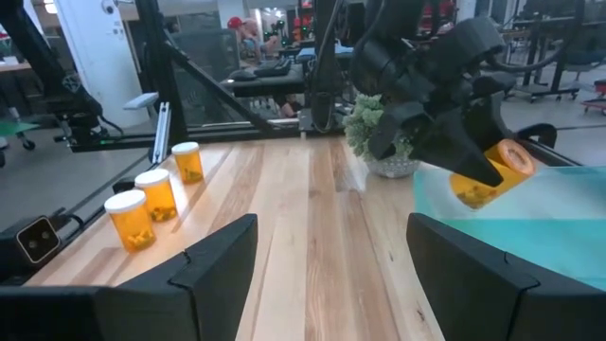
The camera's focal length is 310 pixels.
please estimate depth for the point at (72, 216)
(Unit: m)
Roughly 0.436 m from the viewpoint.
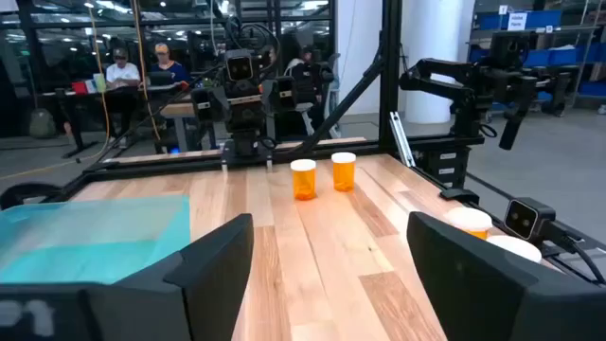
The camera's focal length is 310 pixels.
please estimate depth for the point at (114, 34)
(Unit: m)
Roughly 3.441 m from the viewpoint.
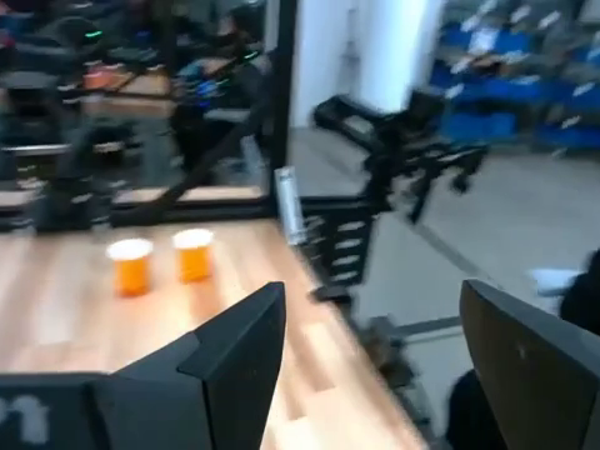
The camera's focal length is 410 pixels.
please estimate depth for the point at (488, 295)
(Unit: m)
Roughly 0.088 m from the viewpoint.
